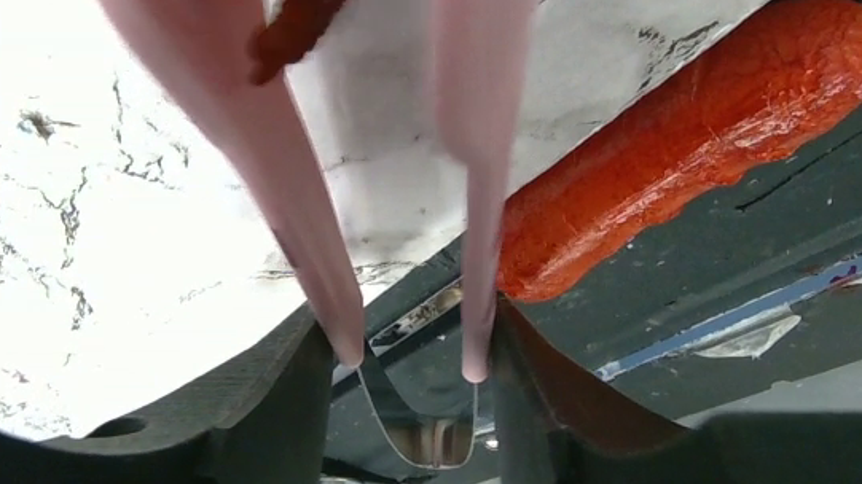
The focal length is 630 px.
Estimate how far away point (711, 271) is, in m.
0.171
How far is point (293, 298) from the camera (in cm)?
17.9
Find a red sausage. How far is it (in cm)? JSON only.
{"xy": [805, 59], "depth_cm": 9.8}
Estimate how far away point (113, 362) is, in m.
0.217
